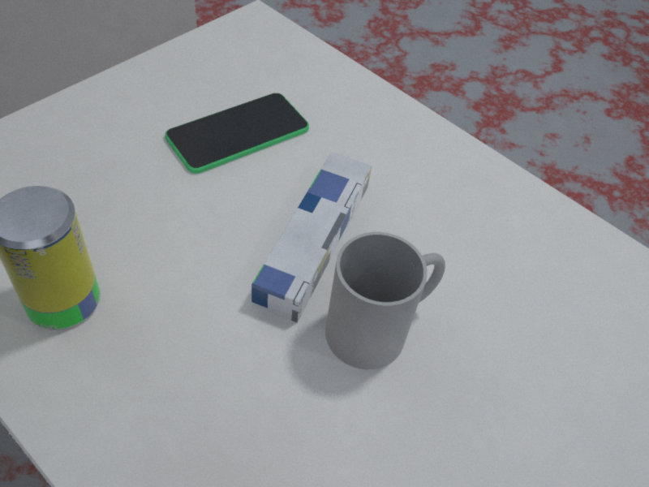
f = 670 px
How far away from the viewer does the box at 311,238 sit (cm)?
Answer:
63.9 cm
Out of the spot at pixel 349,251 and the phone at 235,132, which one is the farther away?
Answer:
The phone at 235,132
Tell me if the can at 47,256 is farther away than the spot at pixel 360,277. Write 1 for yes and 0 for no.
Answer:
0
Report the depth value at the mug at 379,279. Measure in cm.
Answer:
60.8 cm
